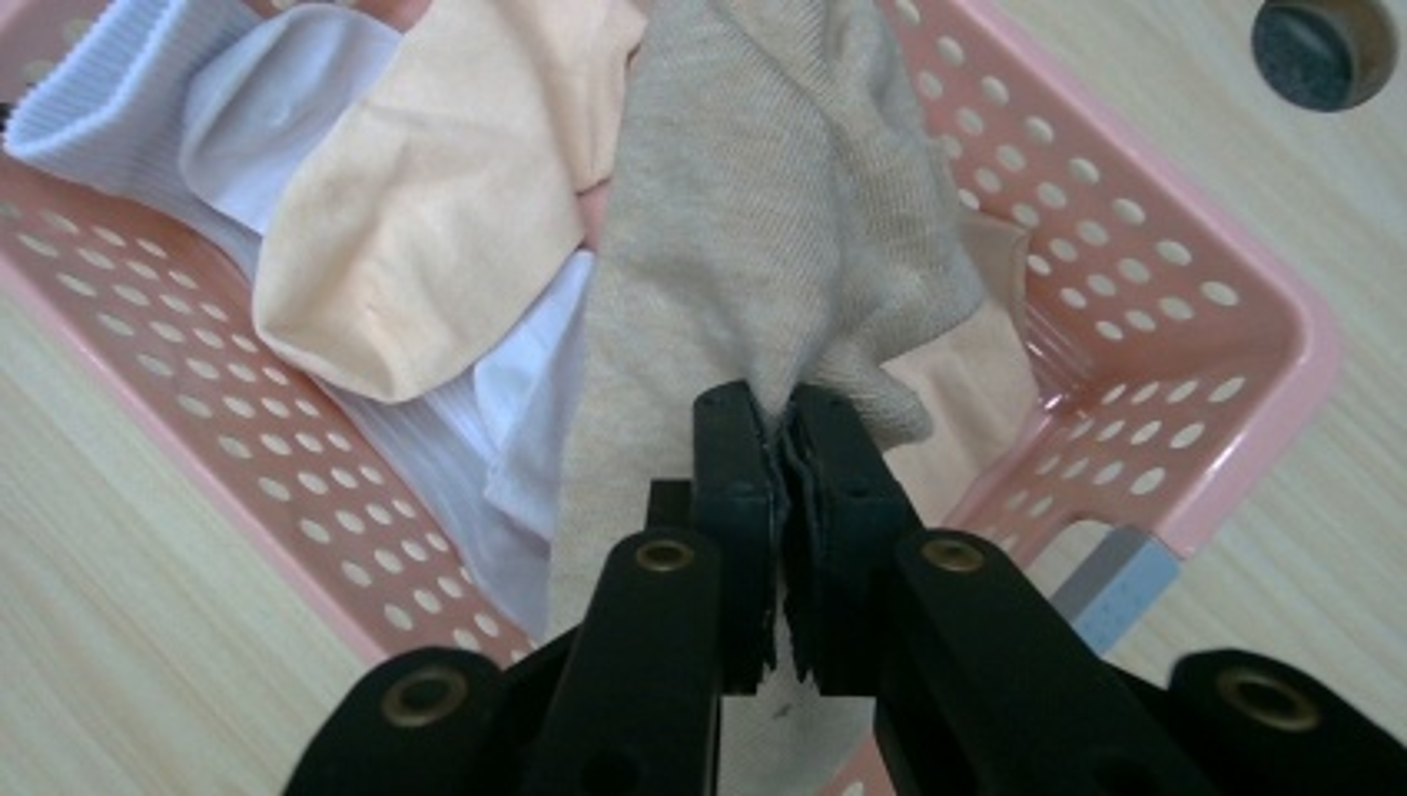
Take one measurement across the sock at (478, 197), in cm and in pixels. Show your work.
True span ≈ 7.8 cm
Opposite edges: (360, 103), (559, 262)
Span in pixels = √((559 − 360)² + (262 − 103)²) = 255 px
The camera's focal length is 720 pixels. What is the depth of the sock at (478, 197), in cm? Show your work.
Depth = focal length × true span / span in pixels = 720 × 7.8 / 255 = 22.0 cm
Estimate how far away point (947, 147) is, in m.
0.22
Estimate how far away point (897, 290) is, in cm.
12.9
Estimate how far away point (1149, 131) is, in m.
0.25
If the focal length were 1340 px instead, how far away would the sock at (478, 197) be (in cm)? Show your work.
Depth = focal length × true span / span in pixels = 1340 × 7.8 / 255 = 41.0 cm
